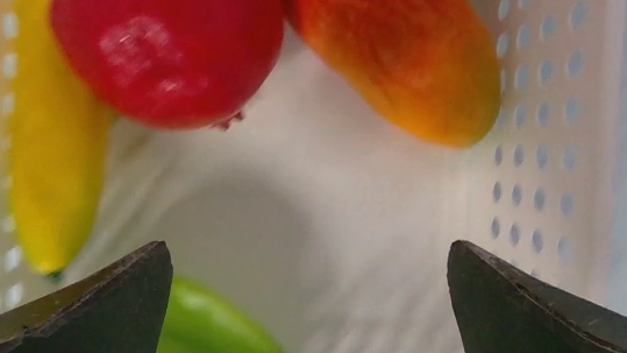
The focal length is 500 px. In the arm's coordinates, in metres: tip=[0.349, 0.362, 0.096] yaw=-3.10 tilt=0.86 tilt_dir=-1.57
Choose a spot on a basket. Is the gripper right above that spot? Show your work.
Basket: at (307, 210)
Going straight down, the gripper lands at: (301, 228)
Gap right in the picture ~ 0.002 m
Gap up in the picture ~ 0.009 m
Picture right, in the arm's axes = (cos(yaw), sin(yaw)) = (cos(-3.10), sin(-3.10)) = (-0.999, -0.042)
Picture up, in the arm's axes = (-sin(yaw), cos(yaw)) = (0.042, -0.999)
Move = gap right * picture right + gap up * picture up = 0.002 * (-0.999, -0.042) + 0.009 * (0.042, -0.999) = (-0.002, -0.009) m
Goal = tip + move = (0.349, 0.362) + (-0.002, -0.009) = (0.347, 0.353) m
Length of the move = sqrt((-0.002)**2 + (-0.009)**2) = 0.009 m
Lined up (within 0.02 m)? 0.009 < 0.02, so yes
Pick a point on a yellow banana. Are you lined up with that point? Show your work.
Yellow banana: at (61, 119)
Going straight down, the gripper lands at: (301, 228)
Gap right in the picture ~ -0.085 m
Gap up in the picture ~ 0.044 m
Picture right, in the arm's axes = (cos(yaw), sin(yaw)) = (cos(-3.10), sin(-3.10)) = (-0.999, -0.042)
Picture up, in the arm's axes = (-sin(yaw), cos(yaw)) = (0.042, -0.999)
Move = gap right * picture right + gap up * picture up = -0.085 * (-0.999, -0.042) + 0.044 * (0.042, -0.999) = (0.087, -0.040) m
Goal = tip + move = (0.349, 0.362) + (0.087, -0.040) = (0.436, 0.322) m
Length of the move = sqrt(0.087**2 + (-0.040)**2) = 0.096 m
Lined up (within 0.02 m)? 0.096 >= 0.02, so no
